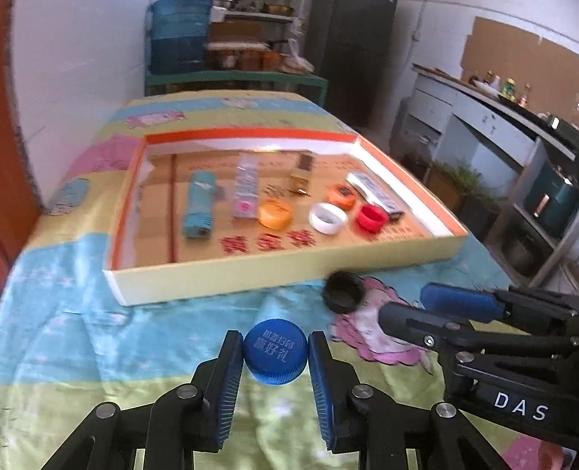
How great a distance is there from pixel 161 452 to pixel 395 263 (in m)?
0.204

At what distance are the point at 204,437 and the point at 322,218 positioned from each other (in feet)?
0.677

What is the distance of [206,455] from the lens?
0.095 meters

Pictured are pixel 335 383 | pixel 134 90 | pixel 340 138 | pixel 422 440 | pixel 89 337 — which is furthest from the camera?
pixel 134 90

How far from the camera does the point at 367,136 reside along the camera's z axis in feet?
7.545

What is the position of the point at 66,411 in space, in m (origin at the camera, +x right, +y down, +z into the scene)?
(-0.120, 0.090, 0.088)

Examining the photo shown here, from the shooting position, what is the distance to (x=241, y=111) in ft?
1.677

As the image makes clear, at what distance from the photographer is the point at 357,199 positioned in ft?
0.874

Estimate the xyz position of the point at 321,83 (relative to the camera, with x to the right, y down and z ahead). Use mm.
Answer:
(153, -709, 1143)

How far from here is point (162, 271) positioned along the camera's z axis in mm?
139

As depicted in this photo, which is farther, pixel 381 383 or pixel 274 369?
pixel 381 383

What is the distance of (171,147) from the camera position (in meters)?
0.305

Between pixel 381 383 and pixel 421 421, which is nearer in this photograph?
pixel 421 421

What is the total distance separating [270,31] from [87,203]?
2452 millimetres

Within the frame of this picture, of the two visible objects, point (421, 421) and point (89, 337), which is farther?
point (89, 337)

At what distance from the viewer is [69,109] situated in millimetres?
269

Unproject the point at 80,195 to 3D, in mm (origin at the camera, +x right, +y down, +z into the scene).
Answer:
(-220, -50, 232)

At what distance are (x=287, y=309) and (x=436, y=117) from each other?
152.6 cm

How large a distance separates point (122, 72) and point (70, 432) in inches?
30.98

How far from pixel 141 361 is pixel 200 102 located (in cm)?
58.3

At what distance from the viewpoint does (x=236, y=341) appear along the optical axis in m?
0.107

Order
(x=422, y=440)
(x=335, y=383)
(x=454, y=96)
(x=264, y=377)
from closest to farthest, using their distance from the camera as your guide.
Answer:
(x=422, y=440)
(x=335, y=383)
(x=264, y=377)
(x=454, y=96)

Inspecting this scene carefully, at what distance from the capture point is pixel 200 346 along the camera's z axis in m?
0.141
